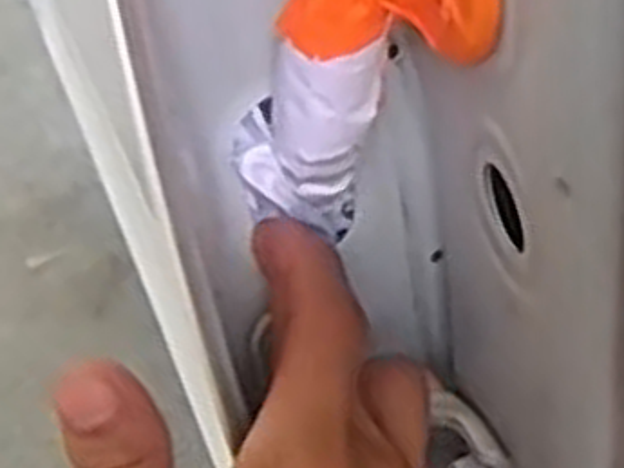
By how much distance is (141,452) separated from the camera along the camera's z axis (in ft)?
1.02

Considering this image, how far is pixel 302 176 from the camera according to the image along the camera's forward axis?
374 millimetres

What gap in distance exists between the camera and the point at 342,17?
1.059ft

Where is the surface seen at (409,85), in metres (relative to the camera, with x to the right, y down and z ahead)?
(0.029, -0.044, 0.393)

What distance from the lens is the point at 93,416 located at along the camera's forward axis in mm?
307

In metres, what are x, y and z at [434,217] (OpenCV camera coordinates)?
(0.039, -0.005, 0.422)

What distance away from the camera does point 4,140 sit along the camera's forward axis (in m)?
1.65

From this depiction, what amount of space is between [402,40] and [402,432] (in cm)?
11.4

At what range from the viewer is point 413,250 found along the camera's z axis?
16.70 inches

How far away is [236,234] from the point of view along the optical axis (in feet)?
1.30

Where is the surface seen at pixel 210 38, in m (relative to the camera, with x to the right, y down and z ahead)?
(-0.026, -0.051, 0.363)

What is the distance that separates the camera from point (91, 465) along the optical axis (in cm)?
30.9

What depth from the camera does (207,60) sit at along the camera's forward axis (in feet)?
1.20
